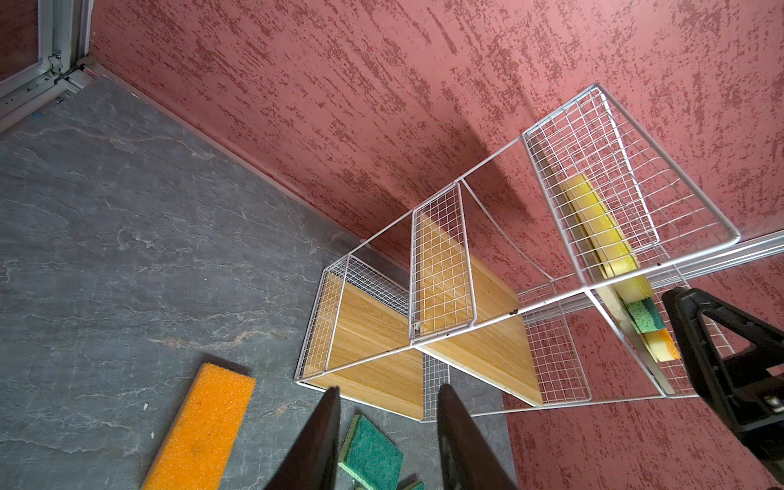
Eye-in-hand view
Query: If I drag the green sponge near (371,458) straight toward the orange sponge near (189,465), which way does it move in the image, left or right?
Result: Left.
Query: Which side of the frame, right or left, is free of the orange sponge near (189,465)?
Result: Right.
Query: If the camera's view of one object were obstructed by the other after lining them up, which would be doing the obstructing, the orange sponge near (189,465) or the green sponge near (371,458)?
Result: The orange sponge.
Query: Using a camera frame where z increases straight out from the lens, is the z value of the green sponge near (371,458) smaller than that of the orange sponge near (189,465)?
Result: No.
